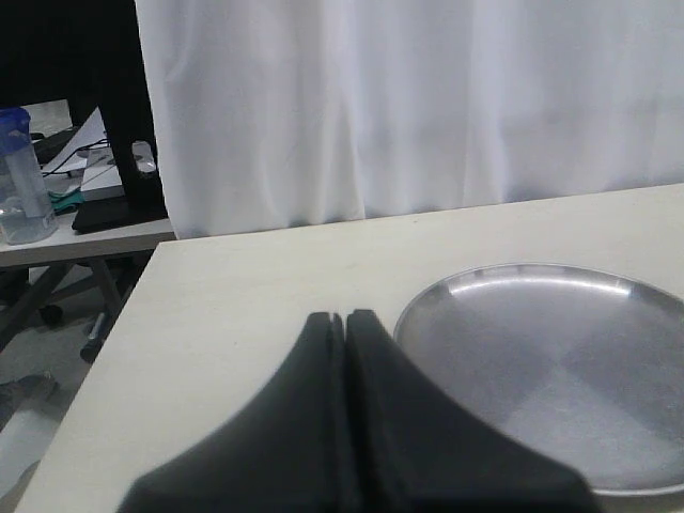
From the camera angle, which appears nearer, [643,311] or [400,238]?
[643,311]

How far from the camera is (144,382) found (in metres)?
0.441

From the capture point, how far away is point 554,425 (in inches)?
14.04

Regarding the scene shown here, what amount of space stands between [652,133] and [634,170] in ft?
0.171

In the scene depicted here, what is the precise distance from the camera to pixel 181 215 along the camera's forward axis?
0.683 meters

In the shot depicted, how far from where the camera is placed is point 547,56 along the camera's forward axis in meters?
0.616

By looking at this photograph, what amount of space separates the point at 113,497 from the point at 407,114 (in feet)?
1.601

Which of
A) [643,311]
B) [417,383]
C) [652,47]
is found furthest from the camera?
[652,47]

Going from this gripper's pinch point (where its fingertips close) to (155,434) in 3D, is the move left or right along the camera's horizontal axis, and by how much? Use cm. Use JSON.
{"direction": "left", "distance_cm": 13.7}

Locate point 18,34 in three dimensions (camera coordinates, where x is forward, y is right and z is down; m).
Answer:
(0.805, -0.487, -0.300)

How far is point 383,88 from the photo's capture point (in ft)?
2.031

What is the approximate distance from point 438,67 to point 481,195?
181mm

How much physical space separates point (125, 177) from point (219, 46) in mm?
367

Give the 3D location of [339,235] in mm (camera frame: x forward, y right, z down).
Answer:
(663, -1, 4)

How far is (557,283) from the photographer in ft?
1.668

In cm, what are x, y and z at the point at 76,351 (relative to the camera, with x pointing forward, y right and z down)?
(158.4, -78.6, 35.3)

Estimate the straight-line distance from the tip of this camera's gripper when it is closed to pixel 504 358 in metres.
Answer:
0.333

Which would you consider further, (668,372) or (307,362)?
(668,372)

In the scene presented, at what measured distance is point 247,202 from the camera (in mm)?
678

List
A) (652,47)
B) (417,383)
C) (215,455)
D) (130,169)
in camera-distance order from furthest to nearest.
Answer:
(130,169) > (652,47) > (417,383) > (215,455)

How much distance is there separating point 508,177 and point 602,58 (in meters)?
0.173

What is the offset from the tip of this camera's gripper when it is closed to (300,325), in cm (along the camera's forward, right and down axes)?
(37.5, -3.9, 5.5)

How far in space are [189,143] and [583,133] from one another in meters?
0.487

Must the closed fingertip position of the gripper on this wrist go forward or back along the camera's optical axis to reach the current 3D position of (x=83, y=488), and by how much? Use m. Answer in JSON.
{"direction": "forward", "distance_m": 0.233}

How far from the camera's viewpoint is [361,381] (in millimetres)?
88

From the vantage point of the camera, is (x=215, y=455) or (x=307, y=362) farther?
(x=307, y=362)

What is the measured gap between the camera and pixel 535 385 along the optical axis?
1.287 ft
